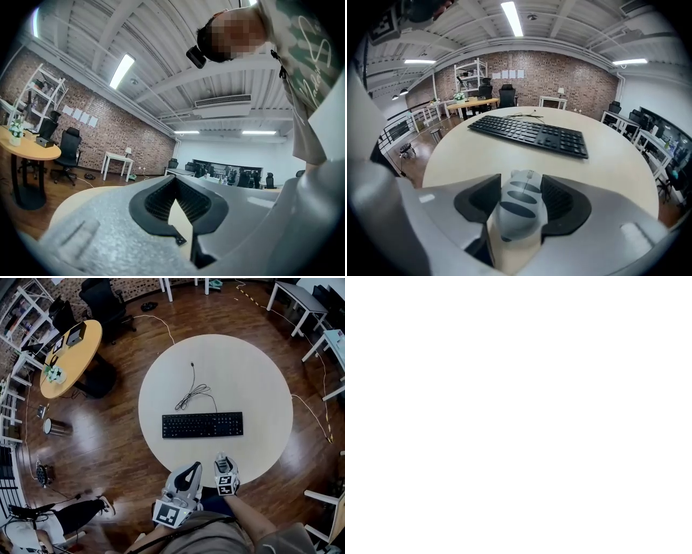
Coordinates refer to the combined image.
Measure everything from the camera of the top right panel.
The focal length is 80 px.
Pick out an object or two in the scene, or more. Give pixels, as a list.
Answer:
- grey mouse [520, 207]

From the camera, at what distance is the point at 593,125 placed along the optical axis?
0.446m

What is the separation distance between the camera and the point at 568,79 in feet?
7.829

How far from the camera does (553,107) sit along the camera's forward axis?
2966mm

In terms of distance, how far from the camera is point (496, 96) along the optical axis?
3.027 meters

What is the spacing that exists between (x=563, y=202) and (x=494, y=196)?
7.0 cm

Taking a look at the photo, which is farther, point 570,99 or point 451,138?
point 570,99

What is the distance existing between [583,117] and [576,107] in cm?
306.7

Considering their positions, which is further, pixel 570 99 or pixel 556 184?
pixel 570 99

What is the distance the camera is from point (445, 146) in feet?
0.759

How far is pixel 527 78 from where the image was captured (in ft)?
8.455

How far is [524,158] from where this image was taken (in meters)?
0.198

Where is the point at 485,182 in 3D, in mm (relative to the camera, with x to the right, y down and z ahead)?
(-34, 43, 69)

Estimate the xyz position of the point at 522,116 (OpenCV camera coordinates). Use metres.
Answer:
(0.012, -0.122, 0.479)

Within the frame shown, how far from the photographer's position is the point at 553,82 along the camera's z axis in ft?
8.325

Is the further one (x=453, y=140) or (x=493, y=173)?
(x=453, y=140)

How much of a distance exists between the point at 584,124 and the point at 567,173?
1.495ft

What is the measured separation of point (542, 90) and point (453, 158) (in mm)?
3292
